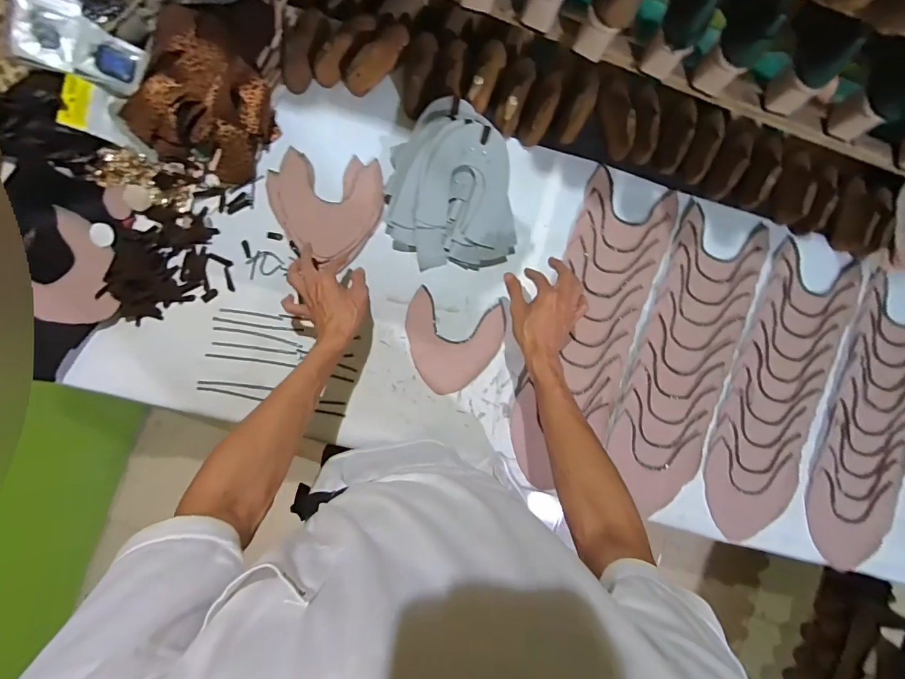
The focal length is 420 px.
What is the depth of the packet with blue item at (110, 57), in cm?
62.9
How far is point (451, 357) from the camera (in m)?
0.709
